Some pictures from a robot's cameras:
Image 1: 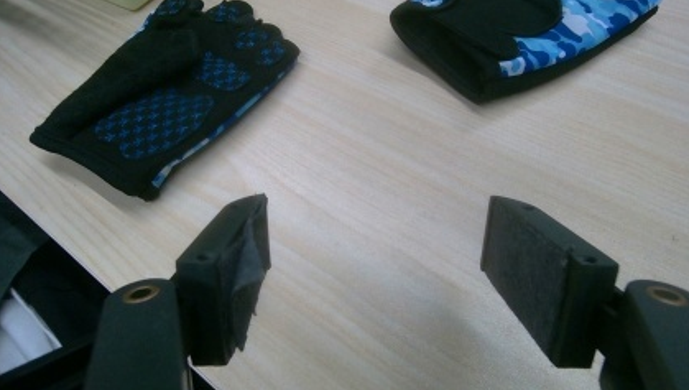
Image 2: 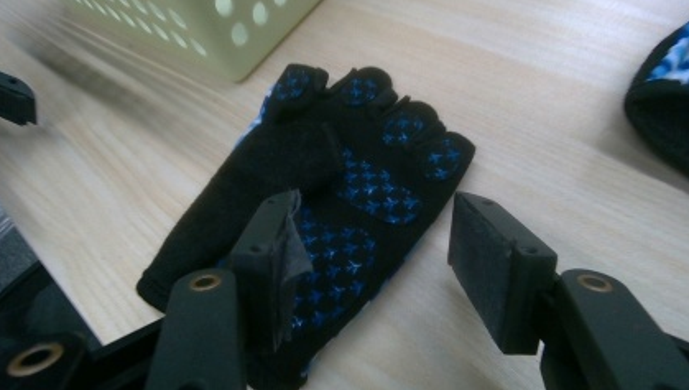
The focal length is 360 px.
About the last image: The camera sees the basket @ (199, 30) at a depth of 0.152 m.
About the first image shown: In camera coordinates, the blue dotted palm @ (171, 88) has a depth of 0.173 m.
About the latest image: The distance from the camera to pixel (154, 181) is 0.163 m.
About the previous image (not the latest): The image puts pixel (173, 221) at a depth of 0.149 m.
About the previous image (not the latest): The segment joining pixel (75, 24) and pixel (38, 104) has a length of 0.066 m.
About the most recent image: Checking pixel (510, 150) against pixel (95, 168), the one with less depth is pixel (510, 150).
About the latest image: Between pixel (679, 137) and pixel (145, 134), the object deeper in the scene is pixel (145, 134).
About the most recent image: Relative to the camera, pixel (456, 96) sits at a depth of 0.152 m.
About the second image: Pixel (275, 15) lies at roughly 0.174 m from the camera.
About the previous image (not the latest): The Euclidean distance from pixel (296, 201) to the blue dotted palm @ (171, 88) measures 0.088 m.
